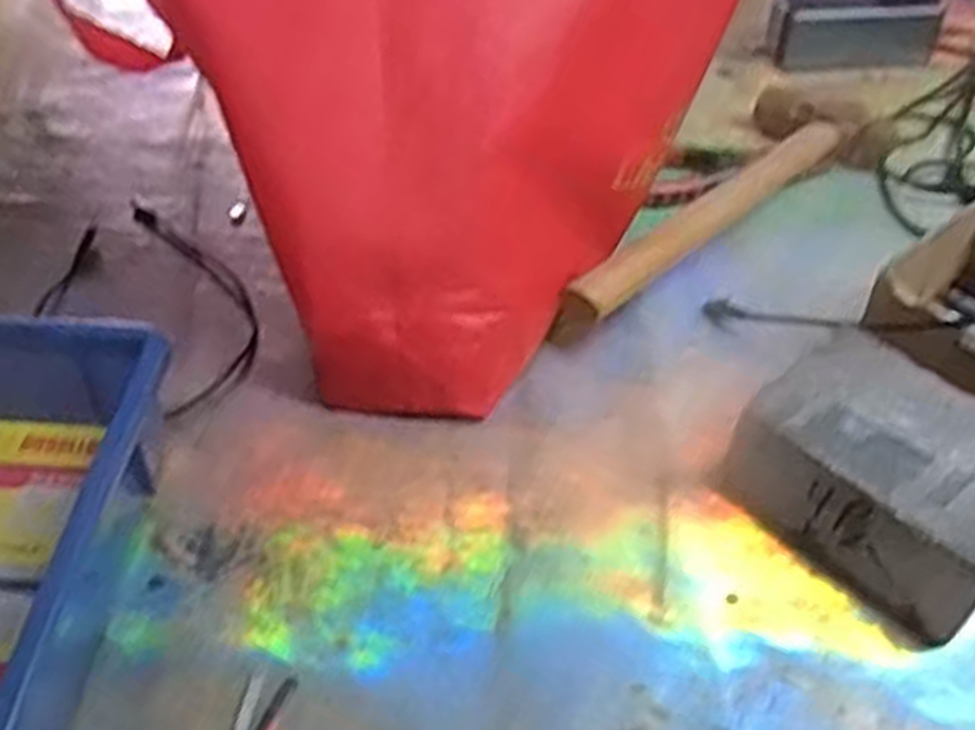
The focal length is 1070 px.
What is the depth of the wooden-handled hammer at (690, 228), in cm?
73.4
